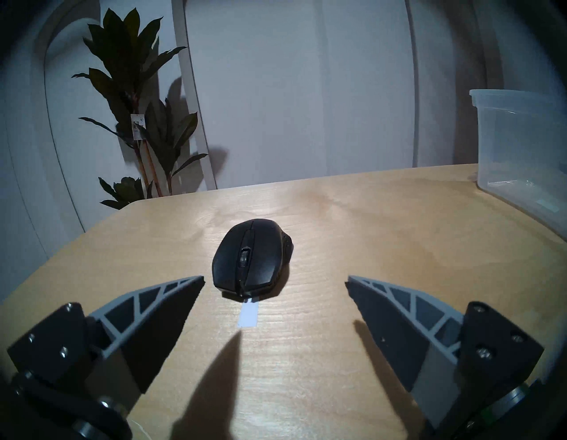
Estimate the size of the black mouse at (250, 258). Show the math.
Actual span ~ 8.1 cm
Edges: (229, 295), (273, 220)
Apparent span = sqrt((273 - 229)**2 + (295 - 220)**2) = 87 px
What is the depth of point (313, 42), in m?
1.156
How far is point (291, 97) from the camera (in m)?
1.294
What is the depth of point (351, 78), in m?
1.103
